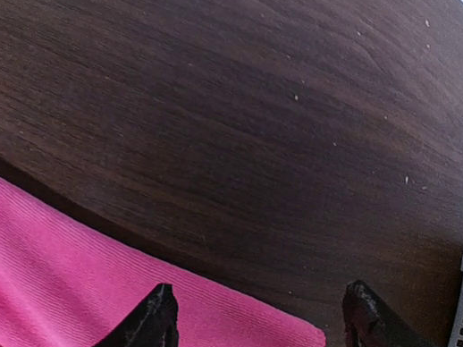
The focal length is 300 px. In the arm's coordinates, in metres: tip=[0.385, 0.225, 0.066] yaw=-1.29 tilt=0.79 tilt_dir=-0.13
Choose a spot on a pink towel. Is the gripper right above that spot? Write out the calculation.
Pink towel: at (52, 283)
Going straight down, the gripper lands at: (220, 275)
Offset right in the picture ~ -0.081 m
Offset up in the picture ~ -0.006 m
Picture right, in the arm's axes = (cos(yaw), sin(yaw)) = (cos(-1.29), sin(-1.29)) = (0.277, -0.961)
Picture up, in the arm's axes = (-sin(yaw), cos(yaw)) = (0.961, 0.277)
Move = offset right * picture right + offset up * picture up = -0.081 * (0.277, -0.961) + (-0.006) * (0.961, 0.277) = (-0.028, 0.076) m
New position = tip + move = (0.385, 0.225) + (-0.028, 0.076) = (0.357, 0.301) m
Distance to move = sqrt((-0.028)**2 + 0.076**2) = 0.081 m
Lined up (within 0.02 m)? 0.081 >= 0.02, so no
